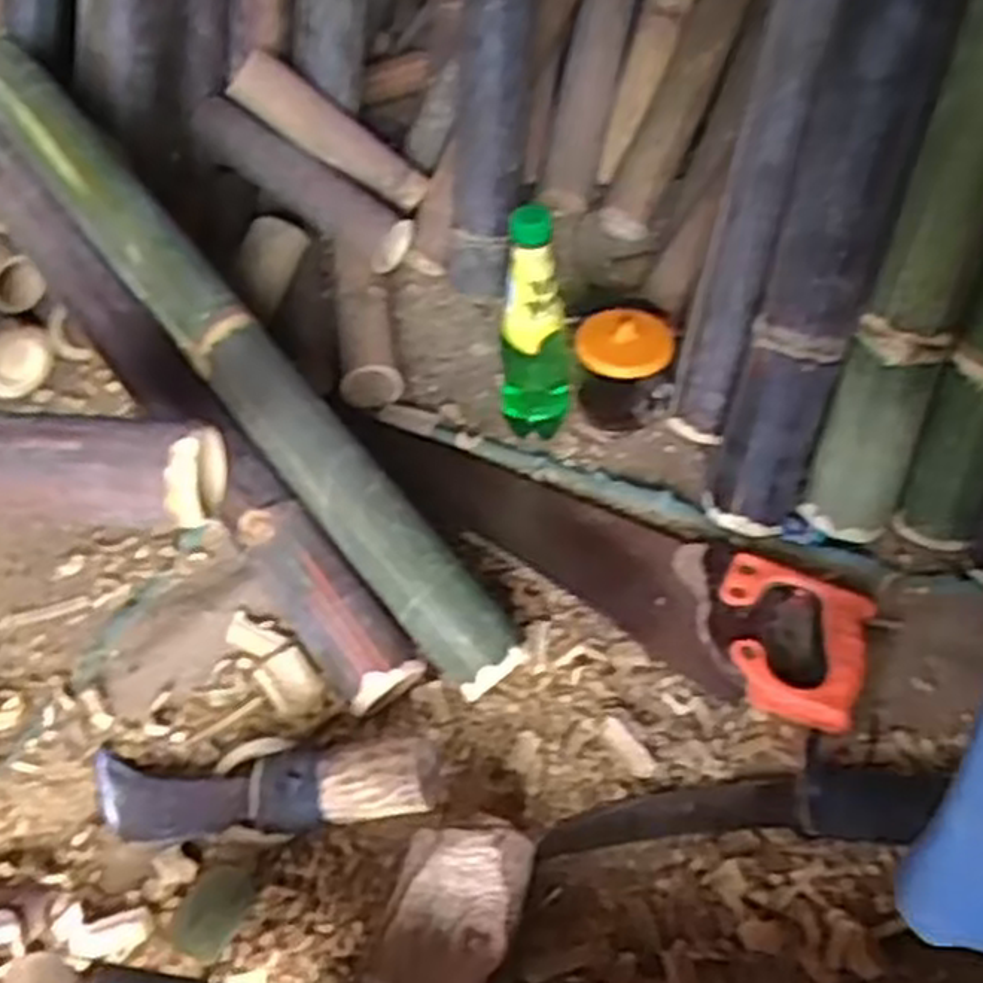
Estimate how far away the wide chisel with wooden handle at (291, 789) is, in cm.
70.4
